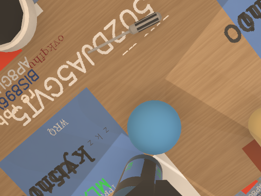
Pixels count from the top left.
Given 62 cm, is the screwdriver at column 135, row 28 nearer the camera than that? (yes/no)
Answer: yes
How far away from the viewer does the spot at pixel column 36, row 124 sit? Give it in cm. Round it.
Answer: Somewhere near 33 cm.
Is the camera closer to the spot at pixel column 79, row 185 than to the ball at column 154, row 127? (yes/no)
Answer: no
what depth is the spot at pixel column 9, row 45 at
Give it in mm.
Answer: Estimated at 300 mm.
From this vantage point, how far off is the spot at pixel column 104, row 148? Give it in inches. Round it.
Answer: The spot at pixel column 104, row 148 sits about 12 in away.
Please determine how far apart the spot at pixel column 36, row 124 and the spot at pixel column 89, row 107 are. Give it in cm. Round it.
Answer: About 8 cm.
